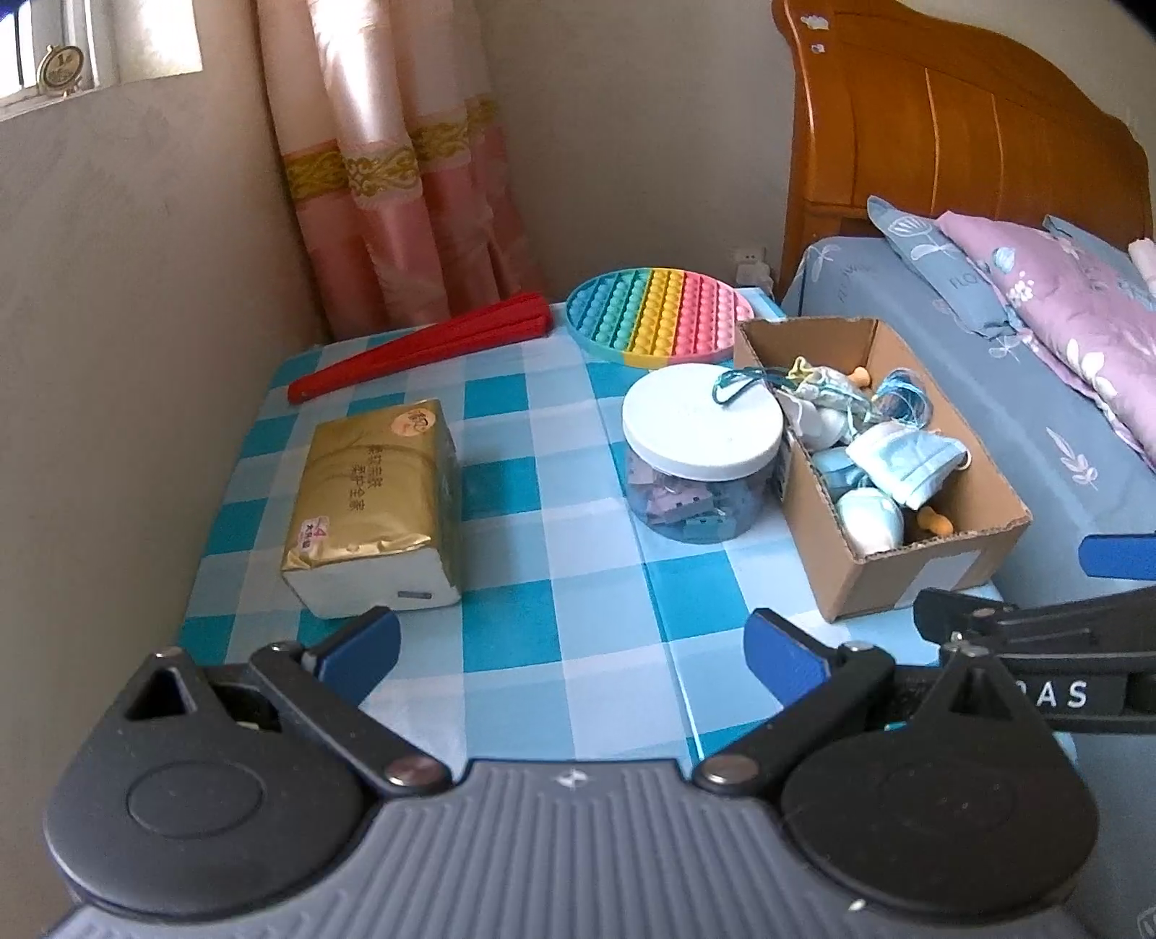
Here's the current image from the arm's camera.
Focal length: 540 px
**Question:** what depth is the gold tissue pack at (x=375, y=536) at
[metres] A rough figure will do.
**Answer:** 0.28 m

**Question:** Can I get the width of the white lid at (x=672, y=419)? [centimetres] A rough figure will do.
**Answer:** 10 cm

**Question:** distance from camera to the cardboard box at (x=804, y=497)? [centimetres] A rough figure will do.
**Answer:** 30 cm

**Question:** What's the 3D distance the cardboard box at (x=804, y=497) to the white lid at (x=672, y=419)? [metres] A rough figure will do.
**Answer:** 0.09 m

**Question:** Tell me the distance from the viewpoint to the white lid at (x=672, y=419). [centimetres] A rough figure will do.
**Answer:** 31 cm

